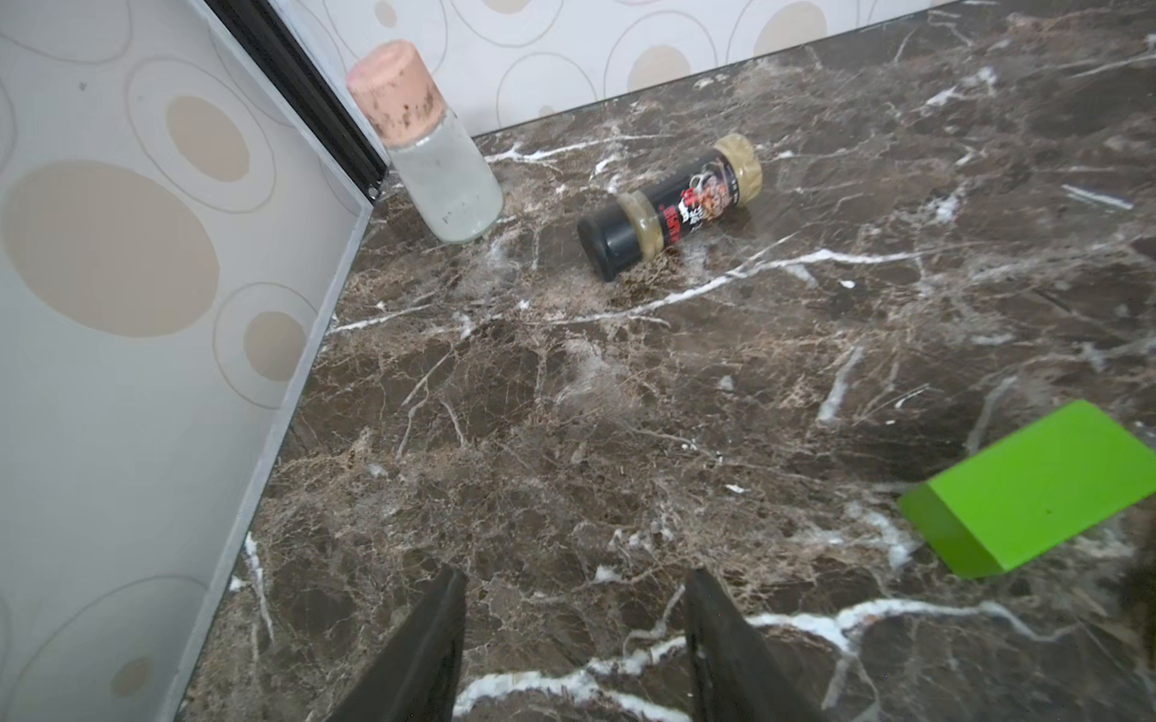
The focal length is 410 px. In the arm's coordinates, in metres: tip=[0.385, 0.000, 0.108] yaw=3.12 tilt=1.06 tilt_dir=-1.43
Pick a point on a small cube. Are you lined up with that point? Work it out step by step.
Small cube: at (997, 517)
Going straight down, the gripper lands at: (639, 609)
Gap right in the image ≈ 0.123 m
Gap up in the image ≈ 0.021 m
Image right, in the arm's axes = (cos(yaw), sin(yaw)) = (cos(3.12), sin(3.12)) = (-1.000, 0.022)
Image up, in the arm's axes = (-sin(yaw), cos(yaw)) = (-0.022, -1.000)
Move = gap right * image right + gap up * image up = 0.123 * (-1.000, 0.022) + 0.021 * (-0.022, -1.000) = (-0.123, -0.018) m
Target = tip + move = (0.385, 0.000) + (-0.123, -0.018) = (0.262, -0.018) m
Length of the move = sqrt((-0.123)^2 + (-0.018)^2) = 0.124 m
Lined up (within 0.02 m)? 0.124 >= 0.02, so no
